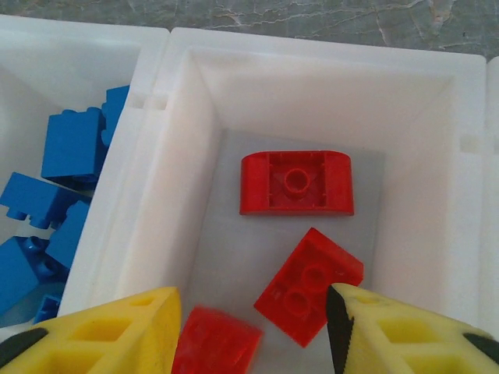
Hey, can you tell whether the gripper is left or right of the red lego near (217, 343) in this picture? Right.
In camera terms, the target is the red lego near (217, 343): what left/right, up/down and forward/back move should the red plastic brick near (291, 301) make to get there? Left by 1.3 inches, then down by 0.7 inches, then back by 0.0 inches.
